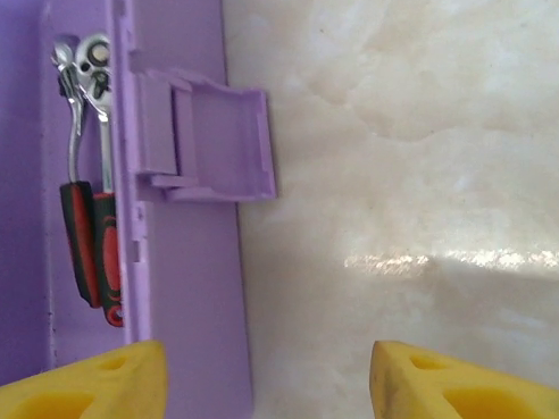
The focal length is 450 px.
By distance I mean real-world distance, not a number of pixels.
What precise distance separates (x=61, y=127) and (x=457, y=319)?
0.752 feet

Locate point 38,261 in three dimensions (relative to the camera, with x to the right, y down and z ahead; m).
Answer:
(-0.140, 0.030, 0.254)

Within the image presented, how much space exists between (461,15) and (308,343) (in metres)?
0.13

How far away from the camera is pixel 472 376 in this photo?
0.246 ft

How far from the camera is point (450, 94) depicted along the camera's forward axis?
153mm

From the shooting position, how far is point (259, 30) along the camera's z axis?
7.74 inches

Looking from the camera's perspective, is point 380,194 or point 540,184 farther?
point 380,194

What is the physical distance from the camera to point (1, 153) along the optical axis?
238 millimetres

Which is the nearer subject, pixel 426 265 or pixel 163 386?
pixel 163 386

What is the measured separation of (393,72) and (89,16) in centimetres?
17.8

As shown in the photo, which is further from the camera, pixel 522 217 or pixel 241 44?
pixel 241 44

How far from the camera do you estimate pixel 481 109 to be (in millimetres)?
148

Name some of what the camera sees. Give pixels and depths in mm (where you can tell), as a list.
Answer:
- flip latch [215, 139]: 172 mm
- ratchet wrench [107, 161]

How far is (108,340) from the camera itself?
23.6 centimetres

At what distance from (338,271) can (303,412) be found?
6.0 centimetres

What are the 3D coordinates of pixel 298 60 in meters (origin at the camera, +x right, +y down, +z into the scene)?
(0.008, -0.063, 0.186)

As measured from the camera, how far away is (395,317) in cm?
16.3

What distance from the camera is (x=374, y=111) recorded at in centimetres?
16.8
